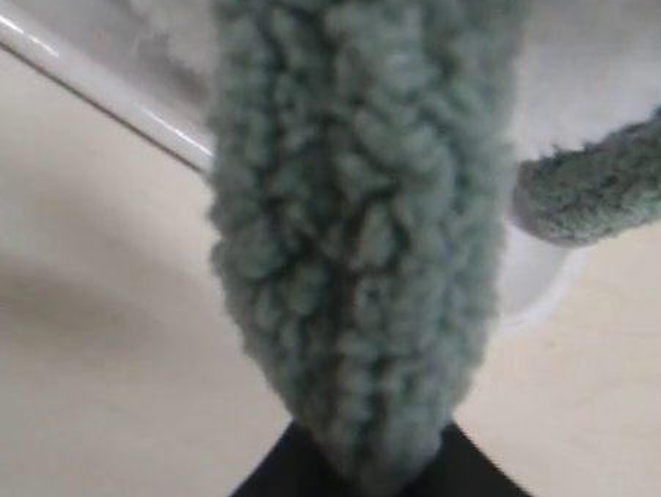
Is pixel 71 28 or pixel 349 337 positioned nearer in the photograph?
pixel 349 337

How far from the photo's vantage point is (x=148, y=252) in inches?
7.27

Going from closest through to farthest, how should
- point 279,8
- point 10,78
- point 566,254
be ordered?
1. point 279,8
2. point 10,78
3. point 566,254

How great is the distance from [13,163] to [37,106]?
14 millimetres

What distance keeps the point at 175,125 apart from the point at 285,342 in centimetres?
11.1

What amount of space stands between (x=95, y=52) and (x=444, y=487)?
136 millimetres

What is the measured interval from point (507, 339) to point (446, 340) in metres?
0.169

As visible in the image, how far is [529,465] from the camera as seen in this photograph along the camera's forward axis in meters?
0.254

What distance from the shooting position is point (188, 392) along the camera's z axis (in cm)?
19.4

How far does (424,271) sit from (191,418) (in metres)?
0.135

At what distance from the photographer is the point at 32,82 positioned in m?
0.169

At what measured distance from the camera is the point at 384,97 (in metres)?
0.073

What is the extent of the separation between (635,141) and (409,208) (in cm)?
10.8

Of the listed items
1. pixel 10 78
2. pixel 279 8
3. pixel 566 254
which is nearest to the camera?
pixel 279 8

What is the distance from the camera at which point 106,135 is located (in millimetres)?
177

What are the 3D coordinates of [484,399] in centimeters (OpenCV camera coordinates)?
(5.2, 5.1, 24.1)

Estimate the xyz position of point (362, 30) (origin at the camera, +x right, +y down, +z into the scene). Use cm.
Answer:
(0.3, -2.2, 7.3)

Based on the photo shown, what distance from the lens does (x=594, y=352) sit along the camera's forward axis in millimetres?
262

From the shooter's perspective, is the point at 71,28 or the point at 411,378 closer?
the point at 411,378

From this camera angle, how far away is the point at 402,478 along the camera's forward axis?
0.277 ft

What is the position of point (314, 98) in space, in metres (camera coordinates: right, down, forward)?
(-0.002, -0.016, 0.077)

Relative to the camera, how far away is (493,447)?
246 mm

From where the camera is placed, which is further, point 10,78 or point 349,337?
point 10,78
